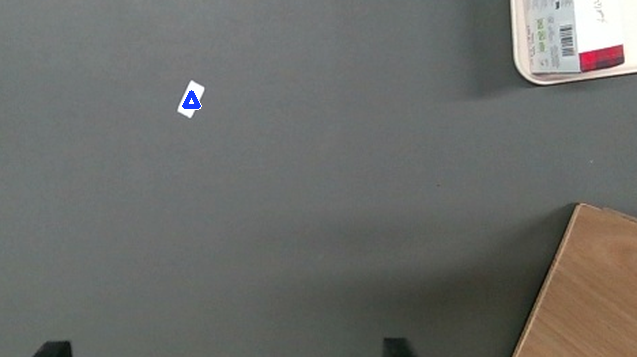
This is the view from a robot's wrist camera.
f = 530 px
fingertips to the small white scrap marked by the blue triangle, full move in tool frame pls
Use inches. left 2.5 in, up 2.5 in, forward 17.0 in
